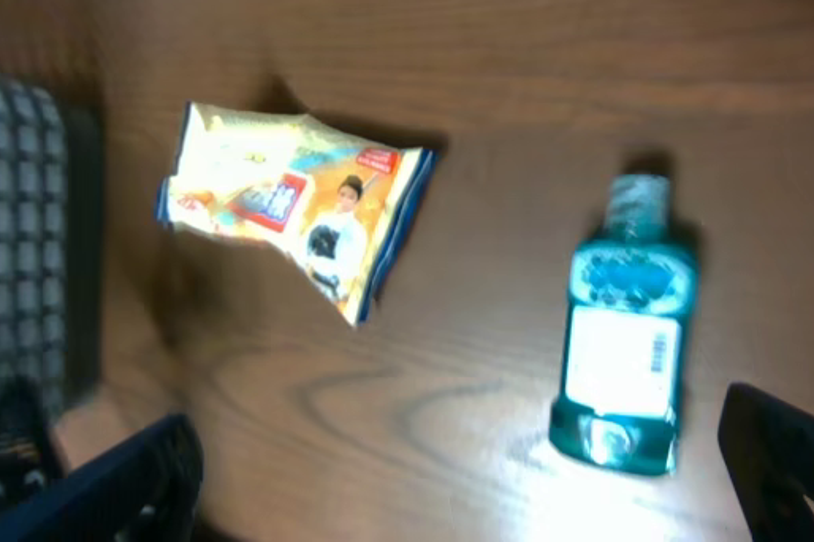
(1) If this photo were rotated a quarter turn anticlockwise, which part would the snack bag at [281, 183] end up in, bottom or top?
(A) bottom (B) top
Solution: A
(2) Reading the photo left to right like a line of English text, do you come to the snack bag at [281, 183] after or before the photo's centre?
(A) after (B) before
Solution: B
